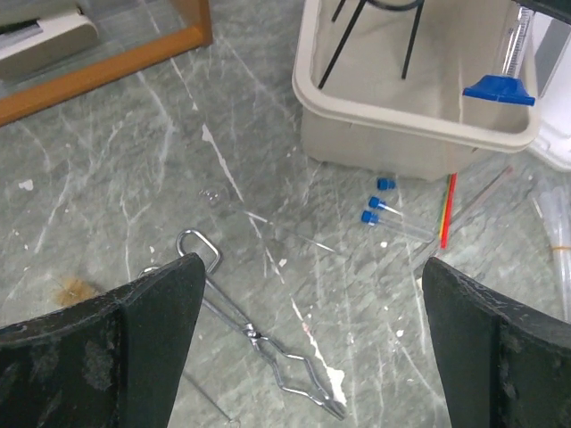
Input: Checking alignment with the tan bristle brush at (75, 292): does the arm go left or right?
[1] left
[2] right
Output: [1]
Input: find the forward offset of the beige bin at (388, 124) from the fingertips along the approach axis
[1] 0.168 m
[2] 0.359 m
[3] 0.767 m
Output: [1]
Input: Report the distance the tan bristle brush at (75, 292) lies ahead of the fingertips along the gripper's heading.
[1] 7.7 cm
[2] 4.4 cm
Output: [1]
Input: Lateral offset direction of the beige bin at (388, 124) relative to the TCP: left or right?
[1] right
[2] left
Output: [1]
